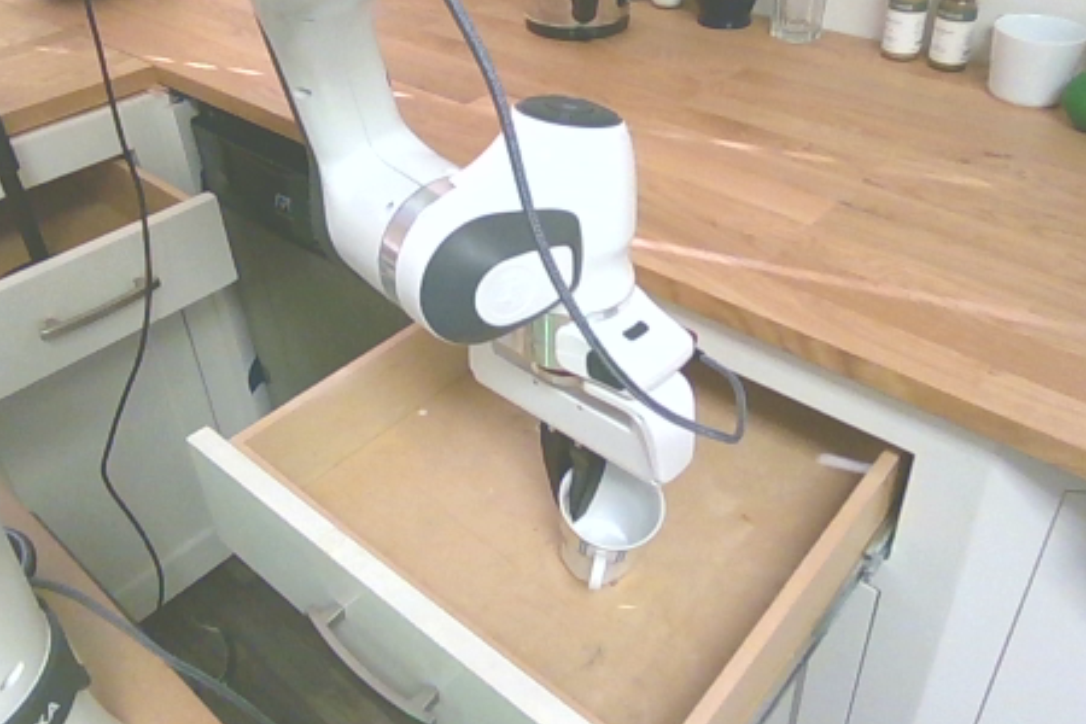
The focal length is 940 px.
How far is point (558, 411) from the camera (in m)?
0.699
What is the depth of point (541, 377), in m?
0.699
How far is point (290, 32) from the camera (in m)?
0.504
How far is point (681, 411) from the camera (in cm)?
63.5
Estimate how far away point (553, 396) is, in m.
0.696
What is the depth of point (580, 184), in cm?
57.7
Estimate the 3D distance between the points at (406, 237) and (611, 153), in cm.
13.6
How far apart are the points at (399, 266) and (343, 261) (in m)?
0.080
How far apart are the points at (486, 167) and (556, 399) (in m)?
0.210
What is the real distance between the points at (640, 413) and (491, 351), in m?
0.156
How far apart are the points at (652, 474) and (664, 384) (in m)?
0.066
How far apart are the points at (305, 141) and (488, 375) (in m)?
0.248
